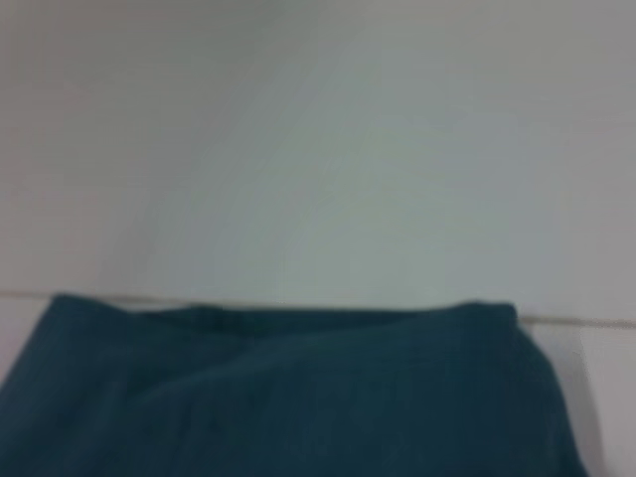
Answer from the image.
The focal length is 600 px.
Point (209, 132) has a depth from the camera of 45.3 cm.
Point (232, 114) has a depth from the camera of 46.6 cm.
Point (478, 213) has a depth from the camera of 34.9 cm.
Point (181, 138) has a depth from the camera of 45.1 cm.
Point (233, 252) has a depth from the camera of 35.4 cm.
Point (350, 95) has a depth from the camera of 46.3 cm.
